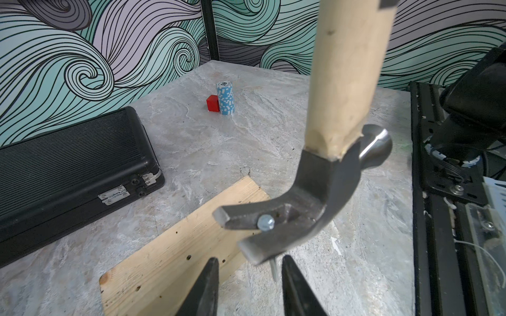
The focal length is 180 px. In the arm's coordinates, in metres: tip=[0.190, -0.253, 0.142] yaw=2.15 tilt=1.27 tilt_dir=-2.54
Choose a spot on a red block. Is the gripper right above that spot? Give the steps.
Red block: at (212, 103)
Where the gripper would land: (260, 309)
Error right in the image ≈ -0.109 m
Error up in the image ≈ 0.408 m
Image right, in the arm's axes = (cos(yaw), sin(yaw)) = (cos(2.15), sin(2.15)) = (-0.547, 0.837)
Image up, in the arm's axes = (-sin(yaw), cos(yaw)) = (-0.837, -0.547)
Move = error right × image right + error up × image up = -0.109 × (-0.547, 0.837) + 0.408 × (-0.837, -0.547) = (-0.282, -0.314) m
Target = tip + move = (0.190, -0.253) + (-0.282, -0.314) = (-0.092, -0.567) m
Length of the move = √((-0.282)² + (-0.314)²) = 0.422 m
Lined up (within 0.02 m)? 0.422 ≥ 0.02, so no
